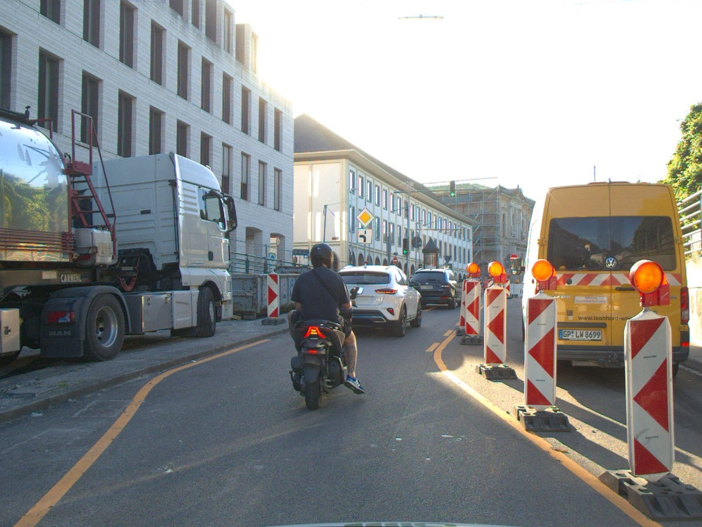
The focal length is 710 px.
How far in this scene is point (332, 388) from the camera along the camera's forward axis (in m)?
7.56

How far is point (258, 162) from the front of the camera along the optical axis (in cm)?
4274

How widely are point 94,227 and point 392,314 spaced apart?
613cm

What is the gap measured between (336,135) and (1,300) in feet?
220

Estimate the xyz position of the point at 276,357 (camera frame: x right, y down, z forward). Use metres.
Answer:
(-1.22, 1.46, 11.63)

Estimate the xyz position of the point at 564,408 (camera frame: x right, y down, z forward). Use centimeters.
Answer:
(218, 141, 718)

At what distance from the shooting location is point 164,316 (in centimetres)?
1244

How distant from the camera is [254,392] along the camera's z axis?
848 centimetres

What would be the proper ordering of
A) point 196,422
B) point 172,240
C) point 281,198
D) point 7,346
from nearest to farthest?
point 196,422 → point 7,346 → point 172,240 → point 281,198

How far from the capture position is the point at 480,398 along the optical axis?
8.10 meters

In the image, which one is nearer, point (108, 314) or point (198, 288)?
point (108, 314)

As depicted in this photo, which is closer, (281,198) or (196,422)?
(196,422)

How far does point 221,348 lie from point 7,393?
4722 millimetres

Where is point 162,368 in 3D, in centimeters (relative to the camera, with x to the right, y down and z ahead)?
(-263, 140, 998)

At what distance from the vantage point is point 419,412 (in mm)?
7351

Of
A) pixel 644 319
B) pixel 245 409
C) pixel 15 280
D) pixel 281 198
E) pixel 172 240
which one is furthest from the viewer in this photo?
pixel 281 198

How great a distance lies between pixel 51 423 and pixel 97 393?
155cm

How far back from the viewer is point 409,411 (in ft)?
24.1

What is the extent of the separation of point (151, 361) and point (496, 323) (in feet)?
16.4

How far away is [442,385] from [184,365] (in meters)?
4.02

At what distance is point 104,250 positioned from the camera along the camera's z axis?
11051 mm

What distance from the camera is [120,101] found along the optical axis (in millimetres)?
29115

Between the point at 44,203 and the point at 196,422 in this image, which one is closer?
the point at 196,422
